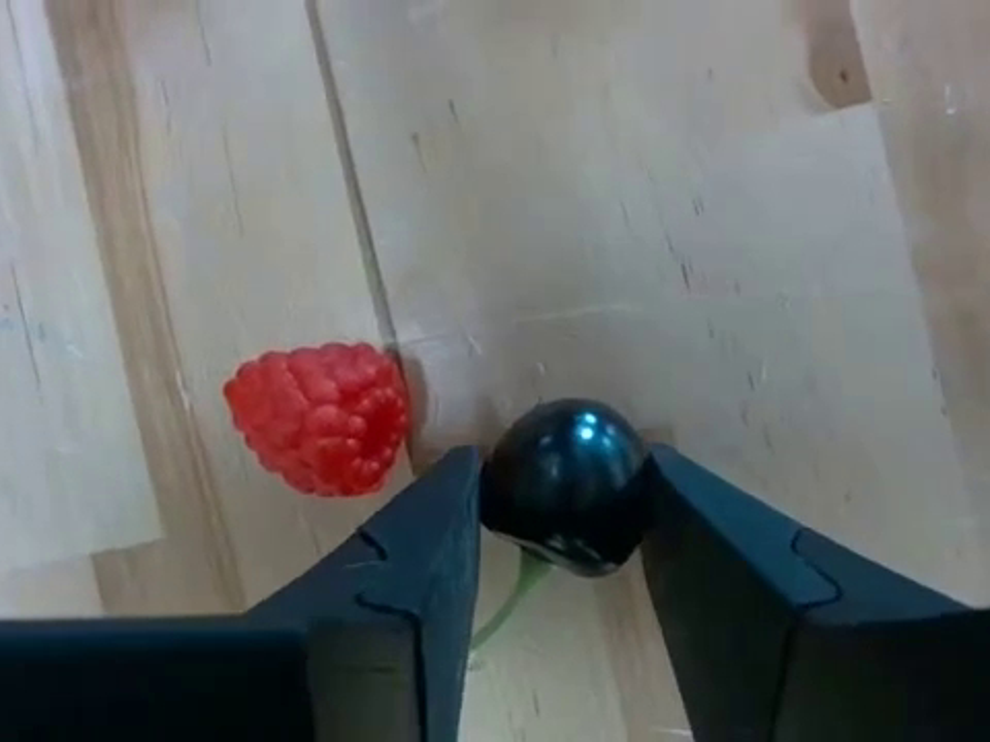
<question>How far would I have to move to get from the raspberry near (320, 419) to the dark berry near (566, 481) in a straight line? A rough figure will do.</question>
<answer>Around 0.03 m</answer>
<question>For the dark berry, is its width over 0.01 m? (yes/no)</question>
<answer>Yes</answer>
